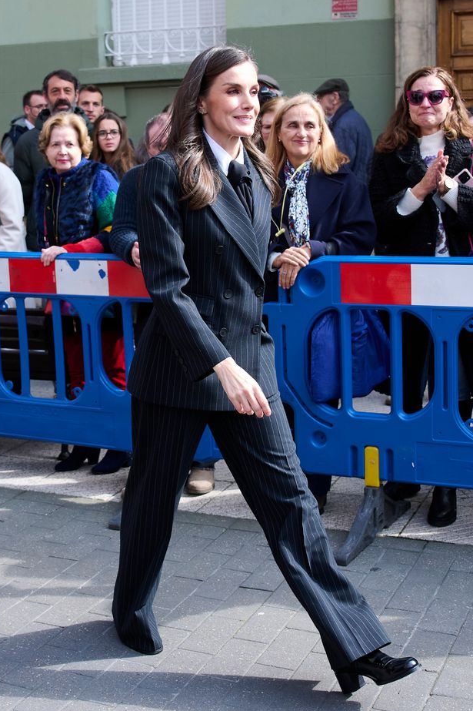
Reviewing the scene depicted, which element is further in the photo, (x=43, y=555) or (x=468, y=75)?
(x=468, y=75)

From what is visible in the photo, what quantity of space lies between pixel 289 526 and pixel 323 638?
0.36 metres

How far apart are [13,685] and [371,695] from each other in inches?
46.6

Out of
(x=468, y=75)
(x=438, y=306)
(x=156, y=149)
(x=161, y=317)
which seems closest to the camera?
(x=161, y=317)

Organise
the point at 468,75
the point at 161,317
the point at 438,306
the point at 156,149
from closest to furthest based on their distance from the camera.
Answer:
the point at 161,317 → the point at 438,306 → the point at 156,149 → the point at 468,75

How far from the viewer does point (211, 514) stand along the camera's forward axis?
16.7 feet

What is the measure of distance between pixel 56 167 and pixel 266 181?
2.69 metres

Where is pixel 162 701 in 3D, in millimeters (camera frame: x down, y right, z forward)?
(1107, -237, 3410)

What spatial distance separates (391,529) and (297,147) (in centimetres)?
183

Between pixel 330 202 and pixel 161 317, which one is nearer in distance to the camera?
pixel 161 317

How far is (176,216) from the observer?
3.18 metres

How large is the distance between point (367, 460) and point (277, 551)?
1484mm

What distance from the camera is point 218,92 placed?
3.20m

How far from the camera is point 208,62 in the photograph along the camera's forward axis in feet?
10.5

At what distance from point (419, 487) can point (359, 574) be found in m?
1.03

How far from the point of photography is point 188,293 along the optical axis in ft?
10.8

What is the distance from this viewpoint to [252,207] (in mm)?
3336

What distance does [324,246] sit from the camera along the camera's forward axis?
4.86 metres

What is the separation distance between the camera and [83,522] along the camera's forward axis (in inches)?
197

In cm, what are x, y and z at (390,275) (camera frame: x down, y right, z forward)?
(-34, 66, 457)

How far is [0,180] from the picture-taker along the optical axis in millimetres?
6505

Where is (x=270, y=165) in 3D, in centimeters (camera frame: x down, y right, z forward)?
(-63, 11, 354)

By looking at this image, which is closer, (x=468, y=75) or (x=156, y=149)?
(x=156, y=149)
